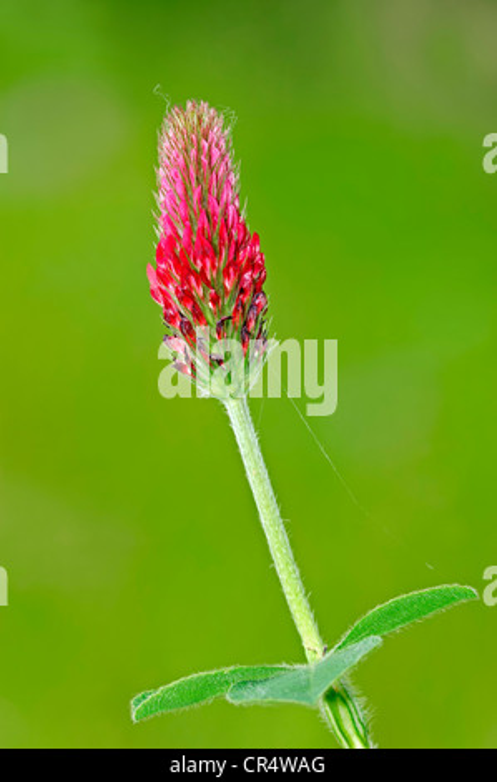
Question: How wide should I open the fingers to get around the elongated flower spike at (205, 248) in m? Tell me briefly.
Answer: The width across the elongated flower spike at (205, 248) works out to 0.014 meters.

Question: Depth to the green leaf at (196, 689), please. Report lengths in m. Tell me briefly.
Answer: The distance between the lens and the green leaf at (196, 689) is 0.191 meters.

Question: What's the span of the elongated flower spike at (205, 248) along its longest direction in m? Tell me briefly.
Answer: Physically, the elongated flower spike at (205, 248) is about 0.040 meters in length.

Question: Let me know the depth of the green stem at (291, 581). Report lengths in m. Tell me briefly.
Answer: Seen from the camera, the green stem at (291, 581) lies at a depth of 0.181 meters.

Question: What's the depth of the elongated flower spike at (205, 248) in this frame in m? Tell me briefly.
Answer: The elongated flower spike at (205, 248) is at a depth of 0.192 meters.

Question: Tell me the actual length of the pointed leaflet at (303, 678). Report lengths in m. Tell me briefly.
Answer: The physical length of the pointed leaflet at (303, 678) comes to roughly 0.019 meters.

